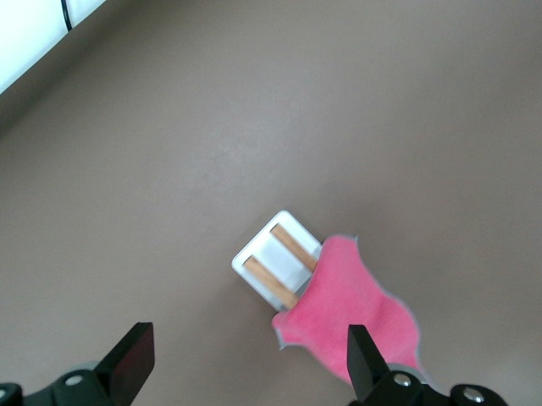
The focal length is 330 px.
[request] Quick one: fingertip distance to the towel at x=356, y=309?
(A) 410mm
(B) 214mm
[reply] B
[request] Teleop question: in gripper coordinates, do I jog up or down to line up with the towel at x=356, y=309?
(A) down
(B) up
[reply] A
